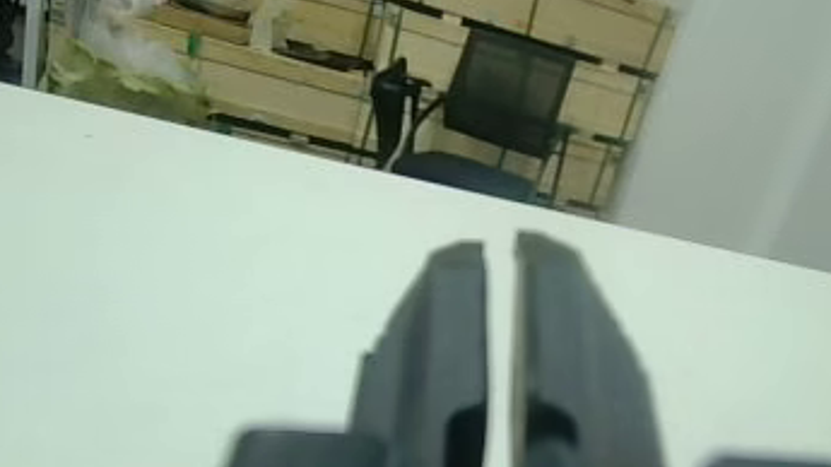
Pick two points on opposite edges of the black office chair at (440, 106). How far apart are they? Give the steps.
True span: about 61.9 cm
Edges: (372, 97), (560, 124)
Apparent span = sqrt((560 - 372)^2 + (124 - 97)^2) = 190 px
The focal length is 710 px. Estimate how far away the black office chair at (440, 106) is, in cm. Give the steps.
Distance = focal length * true span / apparent span = 710 * 61.9 / 190 = 231.3 cm
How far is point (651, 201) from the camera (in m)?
2.683
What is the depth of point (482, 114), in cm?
233.6
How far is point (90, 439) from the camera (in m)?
0.228
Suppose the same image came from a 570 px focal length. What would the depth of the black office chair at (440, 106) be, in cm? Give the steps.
Distance = focal length * true span / apparent span = 570 * 61.9 / 190 = 185.7 cm
